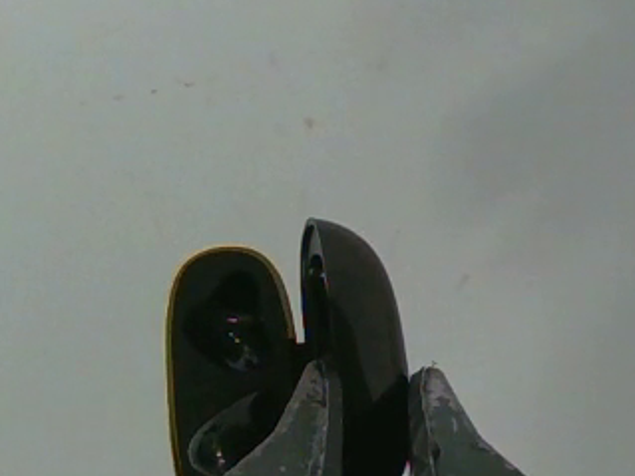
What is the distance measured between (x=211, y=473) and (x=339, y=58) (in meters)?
0.301

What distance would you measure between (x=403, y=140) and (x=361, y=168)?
0.092ft

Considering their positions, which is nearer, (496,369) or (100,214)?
(100,214)

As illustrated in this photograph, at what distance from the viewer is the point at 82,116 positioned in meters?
0.368

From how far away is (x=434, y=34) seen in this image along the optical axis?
1.450 ft

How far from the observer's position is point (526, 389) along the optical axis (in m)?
0.407

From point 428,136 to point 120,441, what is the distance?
0.205 m

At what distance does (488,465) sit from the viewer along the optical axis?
95 mm

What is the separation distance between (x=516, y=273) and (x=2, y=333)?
0.237 metres

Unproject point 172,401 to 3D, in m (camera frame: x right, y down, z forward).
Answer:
(-0.025, 0.029, 0.153)

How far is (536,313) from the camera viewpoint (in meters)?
0.421

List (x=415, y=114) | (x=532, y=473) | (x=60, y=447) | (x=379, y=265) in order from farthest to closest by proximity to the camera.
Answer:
1. (x=415, y=114)
2. (x=532, y=473)
3. (x=60, y=447)
4. (x=379, y=265)

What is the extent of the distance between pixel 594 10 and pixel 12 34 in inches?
12.18

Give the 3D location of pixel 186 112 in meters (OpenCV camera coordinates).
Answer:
(-0.057, -0.054, 0.385)

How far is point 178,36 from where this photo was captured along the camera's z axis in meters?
0.393

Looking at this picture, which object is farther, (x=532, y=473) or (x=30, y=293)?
(x=532, y=473)

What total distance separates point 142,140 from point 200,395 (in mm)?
238

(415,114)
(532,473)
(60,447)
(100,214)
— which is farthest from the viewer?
(415,114)

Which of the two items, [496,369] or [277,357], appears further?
[496,369]

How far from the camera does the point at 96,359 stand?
0.345m

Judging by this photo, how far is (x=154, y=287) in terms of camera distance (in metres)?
0.360

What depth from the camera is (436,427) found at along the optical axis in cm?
10.7

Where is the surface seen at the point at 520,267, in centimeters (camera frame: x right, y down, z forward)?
(10.3, 1.5, 42.5)
